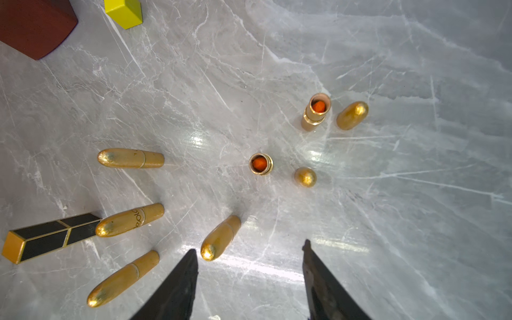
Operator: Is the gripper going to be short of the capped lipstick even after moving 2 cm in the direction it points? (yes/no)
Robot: yes
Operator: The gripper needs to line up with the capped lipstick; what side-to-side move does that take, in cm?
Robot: Estimate: 2.7 cm to the left.
